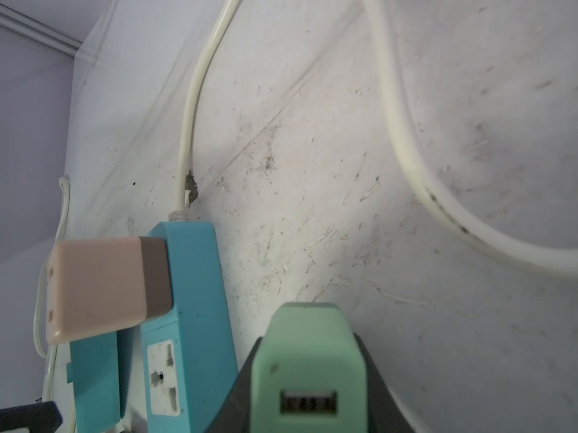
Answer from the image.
Input: So how far away from us is the surface at (x=23, y=53) in this picture in mm?
Output: 520 millimetres
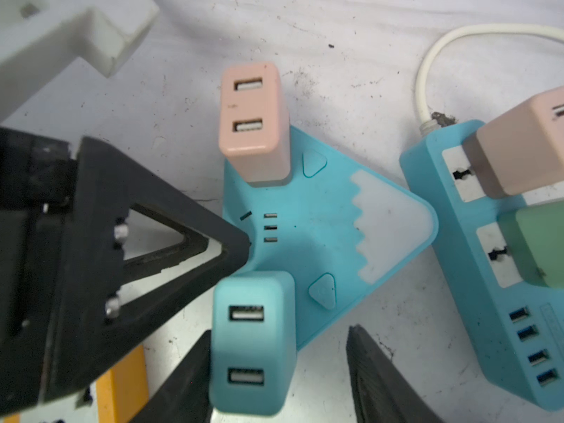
Input: So how far away from us is the surface at (x=97, y=391) in this picture in mm?
Output: 117 millimetres
